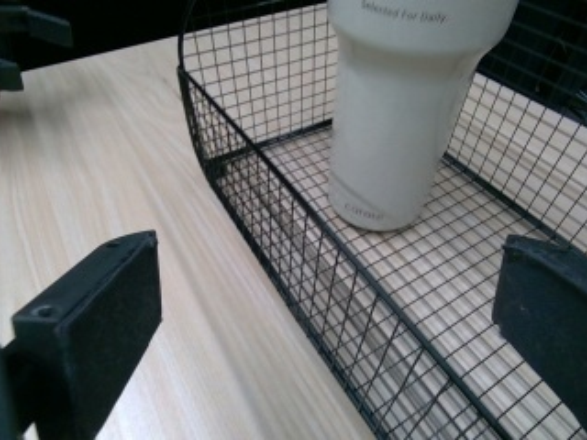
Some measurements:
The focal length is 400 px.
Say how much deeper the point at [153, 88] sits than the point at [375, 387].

approx. 24.0cm

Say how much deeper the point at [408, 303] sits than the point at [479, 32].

approx. 7.8cm

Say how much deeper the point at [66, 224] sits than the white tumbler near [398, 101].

approx. 9.6cm

